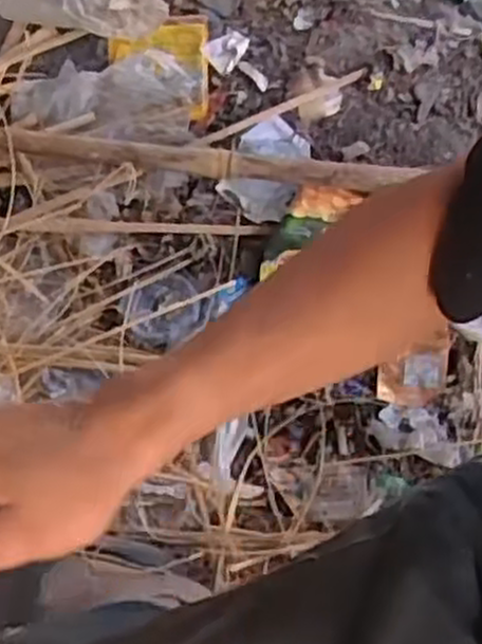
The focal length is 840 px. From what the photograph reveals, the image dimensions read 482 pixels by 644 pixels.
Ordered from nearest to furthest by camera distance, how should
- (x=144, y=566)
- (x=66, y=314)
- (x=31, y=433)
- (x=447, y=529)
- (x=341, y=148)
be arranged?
1. (x=31, y=433)
2. (x=447, y=529)
3. (x=144, y=566)
4. (x=66, y=314)
5. (x=341, y=148)

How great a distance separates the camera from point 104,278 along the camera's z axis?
3.058 ft

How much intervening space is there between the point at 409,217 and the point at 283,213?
554mm

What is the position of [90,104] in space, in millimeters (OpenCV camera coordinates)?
(-189, -274, 1028)

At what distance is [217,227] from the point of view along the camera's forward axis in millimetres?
968

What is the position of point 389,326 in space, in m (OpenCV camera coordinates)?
(0.080, 0.002, 0.455)

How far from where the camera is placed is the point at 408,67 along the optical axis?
1058 millimetres

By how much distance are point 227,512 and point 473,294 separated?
48.8 centimetres

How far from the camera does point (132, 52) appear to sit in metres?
1.051

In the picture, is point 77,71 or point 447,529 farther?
point 77,71

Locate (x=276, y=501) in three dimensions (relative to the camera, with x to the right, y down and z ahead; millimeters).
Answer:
(35, 182, 863)

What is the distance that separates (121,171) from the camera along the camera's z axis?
95.4 centimetres

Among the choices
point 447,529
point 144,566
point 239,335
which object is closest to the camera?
point 239,335

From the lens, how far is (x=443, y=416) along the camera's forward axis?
0.887m

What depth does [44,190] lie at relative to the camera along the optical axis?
988mm

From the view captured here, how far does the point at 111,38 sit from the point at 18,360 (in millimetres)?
445

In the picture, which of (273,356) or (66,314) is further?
(66,314)

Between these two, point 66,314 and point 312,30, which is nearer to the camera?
point 66,314

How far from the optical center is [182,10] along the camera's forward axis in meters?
1.091

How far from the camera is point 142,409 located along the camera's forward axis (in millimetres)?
392

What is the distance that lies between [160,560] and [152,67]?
0.591 meters

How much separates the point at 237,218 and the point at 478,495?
1.801 feet

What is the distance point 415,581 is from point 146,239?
60.5 centimetres
